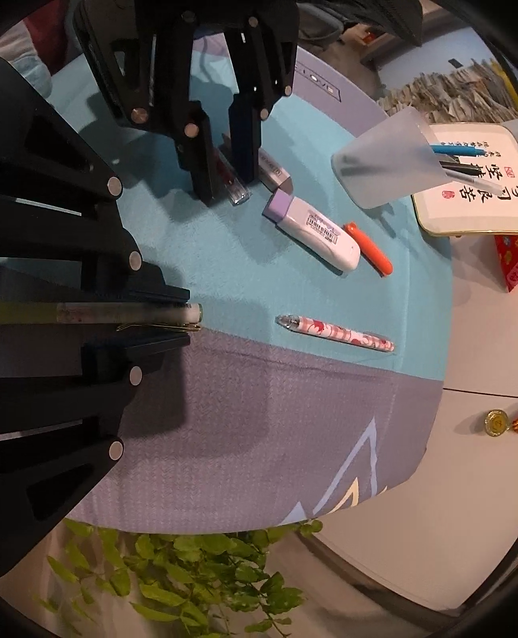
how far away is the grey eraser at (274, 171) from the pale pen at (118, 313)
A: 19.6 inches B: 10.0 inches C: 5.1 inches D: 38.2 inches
C: 5.1 inches
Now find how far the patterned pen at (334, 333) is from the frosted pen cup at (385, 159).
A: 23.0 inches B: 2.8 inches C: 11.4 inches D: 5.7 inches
D: 5.7 inches
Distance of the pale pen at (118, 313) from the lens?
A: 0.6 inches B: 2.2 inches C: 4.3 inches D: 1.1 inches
C: 4.3 inches
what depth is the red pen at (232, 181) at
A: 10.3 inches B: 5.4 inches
B: 5.4 inches
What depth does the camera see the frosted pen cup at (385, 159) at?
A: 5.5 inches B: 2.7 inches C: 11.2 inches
A: 5.5 inches
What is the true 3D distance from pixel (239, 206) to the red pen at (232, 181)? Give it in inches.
0.7 inches
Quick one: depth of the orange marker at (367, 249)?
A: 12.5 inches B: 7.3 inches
B: 7.3 inches
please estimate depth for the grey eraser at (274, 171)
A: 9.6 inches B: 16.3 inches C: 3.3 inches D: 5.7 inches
D: 5.7 inches
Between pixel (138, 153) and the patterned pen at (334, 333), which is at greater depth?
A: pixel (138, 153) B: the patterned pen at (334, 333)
B: the patterned pen at (334, 333)
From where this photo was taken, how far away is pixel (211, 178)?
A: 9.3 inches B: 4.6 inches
B: 4.6 inches
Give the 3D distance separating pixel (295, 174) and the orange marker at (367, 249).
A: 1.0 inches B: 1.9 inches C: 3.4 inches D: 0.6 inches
C: 3.4 inches
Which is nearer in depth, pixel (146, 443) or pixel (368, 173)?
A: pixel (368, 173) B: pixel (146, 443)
B: pixel (146, 443)
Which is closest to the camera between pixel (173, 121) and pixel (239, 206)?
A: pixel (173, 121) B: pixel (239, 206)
A: pixel (173, 121)
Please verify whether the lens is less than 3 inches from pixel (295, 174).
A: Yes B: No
B: No
